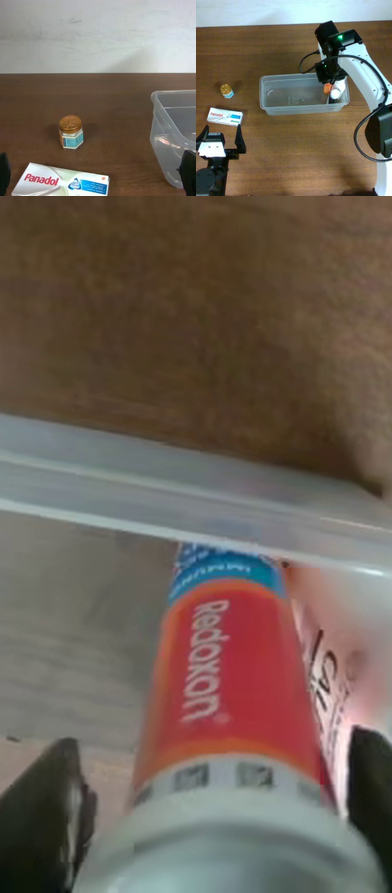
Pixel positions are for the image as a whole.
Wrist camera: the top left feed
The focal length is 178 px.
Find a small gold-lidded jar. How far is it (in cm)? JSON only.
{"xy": [70, 131], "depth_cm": 30.1}
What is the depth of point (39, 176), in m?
0.24
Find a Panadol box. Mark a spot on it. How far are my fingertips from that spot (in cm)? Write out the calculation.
Where the fingertips would meet: pixel (95, 161), depth ≈ 9.5 cm
Panadol box: pixel (67, 180), depth ≈ 23.9 cm
Forward = object depth − fingertip depth = 23.9 − 9.5 = 14.4 cm
Right of the fingertips ≈ -3.9 cm
Down from the fingertips ≈ 7.7 cm
Straight-line distance = √(forward² + right² + down²) = √(14.4² + (-3.9)² + 7.7²) = 16.8 cm
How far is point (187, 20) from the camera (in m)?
0.55
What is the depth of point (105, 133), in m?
0.36
